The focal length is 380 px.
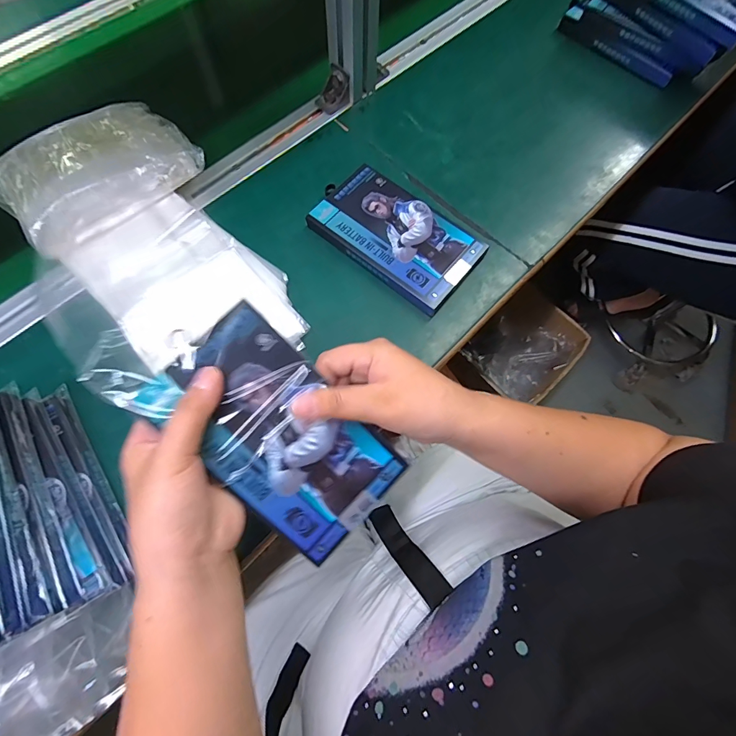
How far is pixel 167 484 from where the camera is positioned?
20.7cm

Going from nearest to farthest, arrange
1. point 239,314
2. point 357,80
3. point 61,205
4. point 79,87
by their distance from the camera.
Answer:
point 239,314 < point 61,205 < point 357,80 < point 79,87

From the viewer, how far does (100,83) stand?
675 mm

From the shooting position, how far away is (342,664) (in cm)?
31.6

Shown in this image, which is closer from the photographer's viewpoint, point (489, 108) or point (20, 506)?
point (20, 506)

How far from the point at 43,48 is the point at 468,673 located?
2.690 feet

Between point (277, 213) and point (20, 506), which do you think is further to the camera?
point (277, 213)

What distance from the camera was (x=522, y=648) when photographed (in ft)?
0.633

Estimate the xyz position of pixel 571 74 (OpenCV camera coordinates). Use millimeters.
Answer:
(272, -393, 515)

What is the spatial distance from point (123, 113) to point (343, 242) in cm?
28.2

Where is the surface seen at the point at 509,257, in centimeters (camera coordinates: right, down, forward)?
(14.9, -11.7, 40.7)

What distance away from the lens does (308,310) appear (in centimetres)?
36.7

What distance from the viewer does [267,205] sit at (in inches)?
16.47

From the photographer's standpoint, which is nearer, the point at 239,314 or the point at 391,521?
the point at 239,314

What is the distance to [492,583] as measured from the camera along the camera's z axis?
21.2cm

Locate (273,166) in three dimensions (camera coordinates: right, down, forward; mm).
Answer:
(-108, -230, 439)

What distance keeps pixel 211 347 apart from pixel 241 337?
18mm

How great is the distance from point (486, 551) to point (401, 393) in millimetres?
173

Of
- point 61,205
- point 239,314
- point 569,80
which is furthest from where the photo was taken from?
point 569,80

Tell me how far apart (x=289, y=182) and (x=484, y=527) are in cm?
41.6

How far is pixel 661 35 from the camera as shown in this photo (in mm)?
472

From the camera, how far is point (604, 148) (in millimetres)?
476

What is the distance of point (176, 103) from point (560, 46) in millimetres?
676
